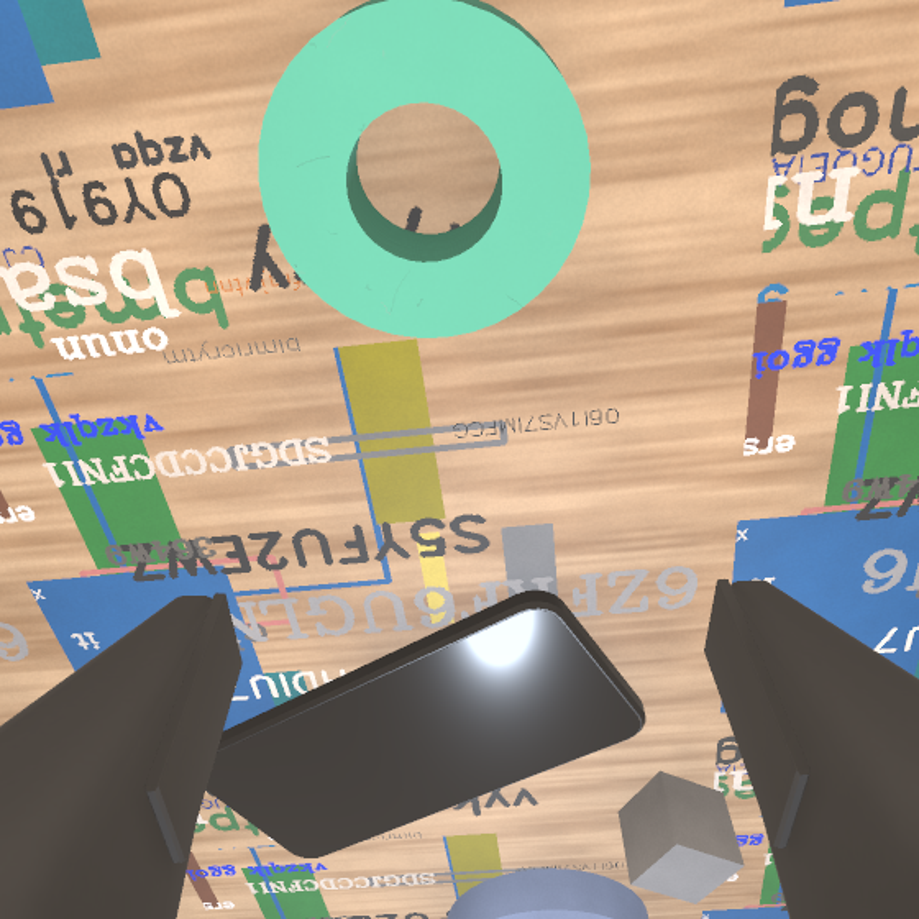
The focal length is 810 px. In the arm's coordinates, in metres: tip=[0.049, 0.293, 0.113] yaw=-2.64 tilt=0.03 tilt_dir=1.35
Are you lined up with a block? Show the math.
Block: at (678, 839)
Spot straight below the gripper: (470, 308)
Gap right in the picture ~ 0.068 m
Gap up in the picture ~ -0.187 m
Picture right, in the arm's axes = (cos(yaw), sin(yaw)) = (cos(-2.64), sin(-2.64)) = (-0.877, -0.481)
Picture up, in the arm's axes = (-sin(yaw), cos(yaw)) = (0.481, -0.877)
Move = gap right * picture right + gap up * picture up = 0.068 * (-0.877, -0.481) + (-0.187) * (0.481, -0.877) = (-0.150, 0.131) m
Target = tip + move = (0.049, 0.293) + (-0.150, 0.131) = (-0.101, 0.424) m
Distance to move = sqrt((-0.150)**2 + 0.131**2) = 0.199 m
Lined up (within 0.02 m)? 0.199 >= 0.02, so no
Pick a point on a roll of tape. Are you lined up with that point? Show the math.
Roll of tape: at (338, 209)
Spot straight below the gripper: (470, 308)
Gap right in the picture ~ -0.027 m
Gap up in the picture ~ 0.031 m
Picture right, in the arm's axes = (cos(yaw), sin(yaw)) = (cos(-2.64), sin(-2.64)) = (-0.877, -0.481)
Picture up, in the arm's axes = (-sin(yaw), cos(yaw)) = (0.481, -0.877)
Move = gap right * picture right + gap up * picture up = -0.027 * (-0.877, -0.481) + 0.031 * (0.481, -0.877) = (0.039, -0.014) m
Target = tip + move = (0.049, 0.293) + (0.039, -0.014) = (0.088, 0.279) m
Distance to move = sqrt(0.039**2 + (-0.014)**2) = 0.041 m
Lined up (within 0.02 m)? 0.041 >= 0.02, so no
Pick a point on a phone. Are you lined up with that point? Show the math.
Phone: at (427, 727)
Spot straight below the gripper: (470, 308)
Gap right in the picture ~ -0.018 m
Gap up in the picture ~ -0.149 m
Picture right, in the arm's axes = (cos(yaw), sin(yaw)) = (cos(-2.64), sin(-2.64)) = (-0.877, -0.481)
Picture up, in the arm's axes = (-sin(yaw), cos(yaw)) = (0.481, -0.877)
Move = gap right * picture right + gap up * picture up = -0.018 * (-0.877, -0.481) + (-0.149) * (0.481, -0.877) = (-0.056, 0.139) m
Target = tip + move = (0.049, 0.293) + (-0.056, 0.139) = (-0.007, 0.432) m
Distance to move = sqrt((-0.056)**2 + 0.139**2) = 0.150 m
Lined up (within 0.02 m)? 0.150 >= 0.02, so no
